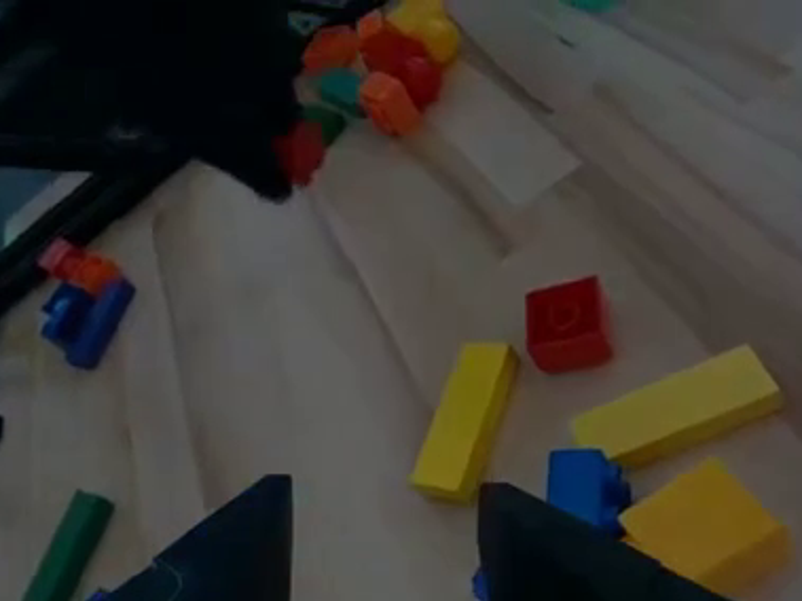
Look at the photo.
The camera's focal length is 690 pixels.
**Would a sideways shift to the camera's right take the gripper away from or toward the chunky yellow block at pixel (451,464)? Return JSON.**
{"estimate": "toward"}

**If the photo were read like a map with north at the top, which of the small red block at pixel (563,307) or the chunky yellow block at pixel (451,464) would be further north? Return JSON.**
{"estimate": "the small red block"}

